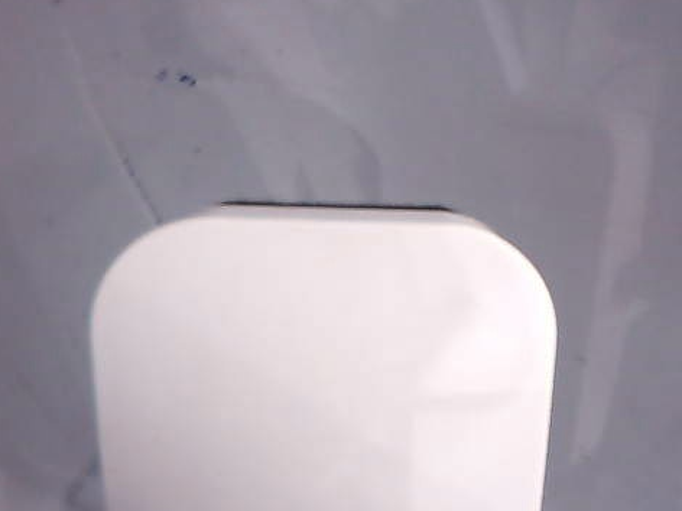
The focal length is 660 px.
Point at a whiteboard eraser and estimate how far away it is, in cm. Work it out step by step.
Pixel: (327, 423)
Opposite edges: (97, 421), (549, 421)
Span in pixels = 549 - 97 = 452 px
Physical span ≈ 6.0 cm
Distance from the camera = focal length · physical span / span in pixels = 660 · 6.0 / 452 = 8.8 cm
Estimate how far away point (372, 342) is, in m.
0.087
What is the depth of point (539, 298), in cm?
8.8
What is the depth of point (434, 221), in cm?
8.5
